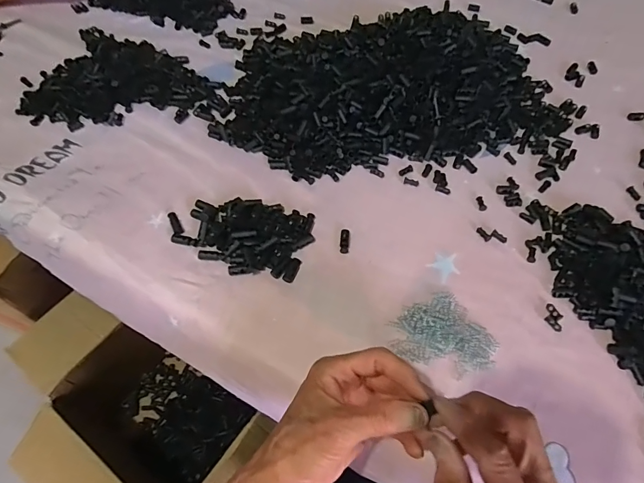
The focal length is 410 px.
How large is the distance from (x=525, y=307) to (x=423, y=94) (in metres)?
0.27

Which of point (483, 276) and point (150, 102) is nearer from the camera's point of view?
point (483, 276)

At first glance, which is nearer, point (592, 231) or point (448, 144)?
point (592, 231)

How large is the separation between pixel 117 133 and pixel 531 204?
1.620ft

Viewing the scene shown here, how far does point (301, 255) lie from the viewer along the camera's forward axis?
0.41 metres

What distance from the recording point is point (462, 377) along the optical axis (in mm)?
343

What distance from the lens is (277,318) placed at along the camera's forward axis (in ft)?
1.24

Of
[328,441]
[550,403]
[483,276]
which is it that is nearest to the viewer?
[328,441]

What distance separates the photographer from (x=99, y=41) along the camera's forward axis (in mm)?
633

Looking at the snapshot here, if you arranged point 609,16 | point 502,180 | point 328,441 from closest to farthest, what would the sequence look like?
point 328,441 < point 502,180 < point 609,16

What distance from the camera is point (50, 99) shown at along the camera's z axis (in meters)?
0.54

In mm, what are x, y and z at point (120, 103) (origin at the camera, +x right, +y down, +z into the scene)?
(-257, -177, 544)

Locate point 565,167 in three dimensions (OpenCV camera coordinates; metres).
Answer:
(0.285, -0.087, 0.468)

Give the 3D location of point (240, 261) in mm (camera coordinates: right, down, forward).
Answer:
(-77, 20, 403)

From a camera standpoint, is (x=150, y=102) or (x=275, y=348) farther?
(x=150, y=102)

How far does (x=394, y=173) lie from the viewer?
47.0 centimetres

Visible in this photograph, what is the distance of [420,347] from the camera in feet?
1.18

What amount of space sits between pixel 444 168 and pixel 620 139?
231 mm

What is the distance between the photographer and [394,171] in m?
0.47

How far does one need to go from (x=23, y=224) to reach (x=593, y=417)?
1.861ft

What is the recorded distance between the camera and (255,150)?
0.49 m

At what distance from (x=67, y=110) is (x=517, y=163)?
1.809 feet

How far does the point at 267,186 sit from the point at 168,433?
60.2 cm
